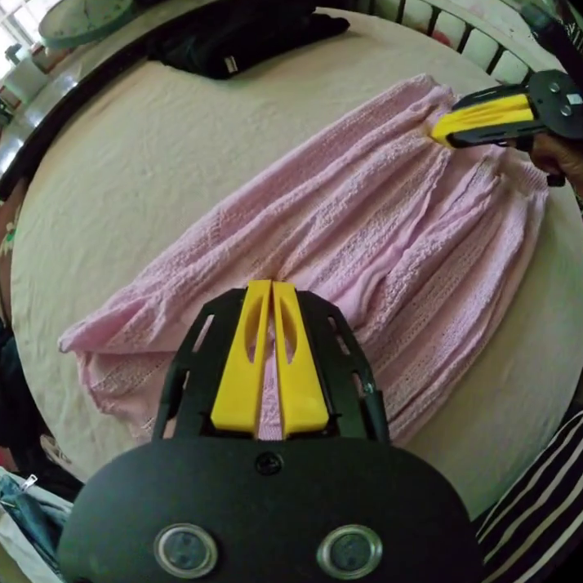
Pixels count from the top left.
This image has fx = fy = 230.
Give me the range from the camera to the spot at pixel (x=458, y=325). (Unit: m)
0.160 metres.
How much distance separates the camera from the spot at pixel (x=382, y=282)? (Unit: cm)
Estimated at 15.7 centimetres.
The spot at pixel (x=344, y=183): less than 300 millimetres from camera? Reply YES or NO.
YES.
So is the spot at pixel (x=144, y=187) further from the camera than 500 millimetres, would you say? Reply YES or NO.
NO.
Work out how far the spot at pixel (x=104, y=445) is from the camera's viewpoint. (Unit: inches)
It's 6.5 inches away.
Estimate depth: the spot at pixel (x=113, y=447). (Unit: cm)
Maybe 16.6 centimetres.
